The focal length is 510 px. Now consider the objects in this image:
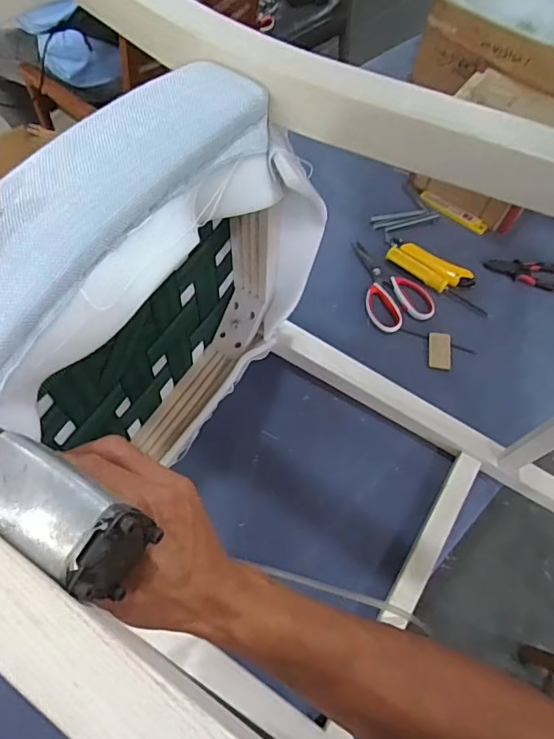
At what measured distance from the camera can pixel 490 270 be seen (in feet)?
2.936

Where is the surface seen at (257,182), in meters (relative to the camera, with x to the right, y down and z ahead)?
(-0.016, -0.157, 0.431)

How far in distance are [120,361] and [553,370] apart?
667 millimetres

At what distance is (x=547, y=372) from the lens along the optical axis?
81.9 cm

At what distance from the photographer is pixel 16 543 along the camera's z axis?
0.231m

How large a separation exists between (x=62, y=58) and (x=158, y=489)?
5.111 ft

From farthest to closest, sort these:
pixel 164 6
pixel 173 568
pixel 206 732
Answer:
pixel 164 6, pixel 173 568, pixel 206 732

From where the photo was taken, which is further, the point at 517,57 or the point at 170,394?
the point at 517,57

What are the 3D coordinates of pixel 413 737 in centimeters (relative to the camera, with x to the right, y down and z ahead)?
(7.6, 20.4, 28.5)

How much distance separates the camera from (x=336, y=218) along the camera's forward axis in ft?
3.105

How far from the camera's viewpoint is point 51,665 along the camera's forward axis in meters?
0.202

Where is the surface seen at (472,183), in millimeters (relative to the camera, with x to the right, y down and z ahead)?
(141, -134, 371)

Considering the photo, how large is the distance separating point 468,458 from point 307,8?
1784mm

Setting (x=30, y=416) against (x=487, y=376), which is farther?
(x=487, y=376)

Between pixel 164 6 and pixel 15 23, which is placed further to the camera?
pixel 15 23

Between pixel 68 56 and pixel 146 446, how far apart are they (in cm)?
126.9

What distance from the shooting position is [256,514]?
69.5 cm

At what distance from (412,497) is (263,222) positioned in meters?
0.417

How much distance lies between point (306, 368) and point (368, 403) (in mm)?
107

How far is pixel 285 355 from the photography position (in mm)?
778

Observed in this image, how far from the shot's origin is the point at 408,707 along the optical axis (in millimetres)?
287

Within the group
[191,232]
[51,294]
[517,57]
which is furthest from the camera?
[517,57]

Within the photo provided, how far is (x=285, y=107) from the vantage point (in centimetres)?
42.2
